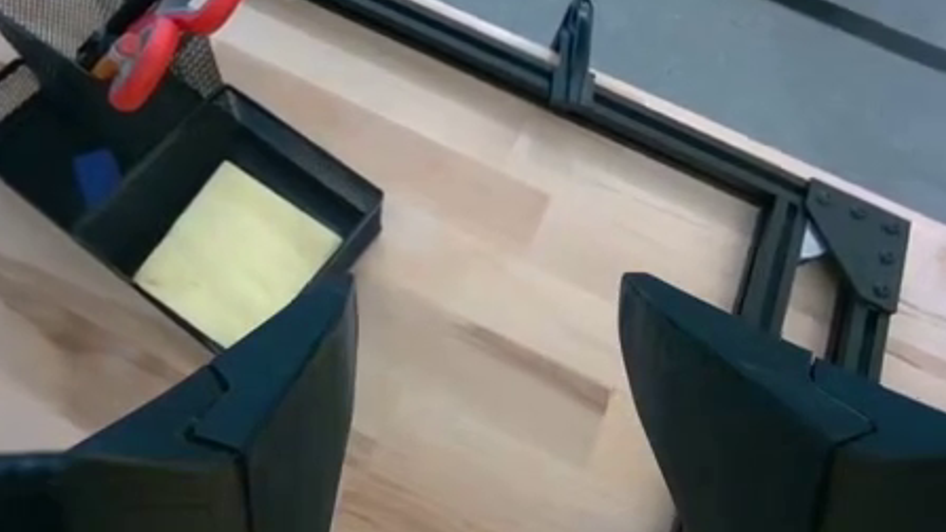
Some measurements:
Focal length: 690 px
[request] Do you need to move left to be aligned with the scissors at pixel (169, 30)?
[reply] yes
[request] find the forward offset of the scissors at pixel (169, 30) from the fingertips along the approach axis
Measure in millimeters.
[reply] 170 millimeters
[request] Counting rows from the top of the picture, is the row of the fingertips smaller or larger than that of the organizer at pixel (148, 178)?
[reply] larger
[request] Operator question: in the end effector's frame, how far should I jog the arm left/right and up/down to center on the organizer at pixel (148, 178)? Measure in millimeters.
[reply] left: 159 millimeters; down: 63 millimeters
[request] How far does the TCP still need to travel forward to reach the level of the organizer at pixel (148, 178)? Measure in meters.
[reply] 0.23 meters
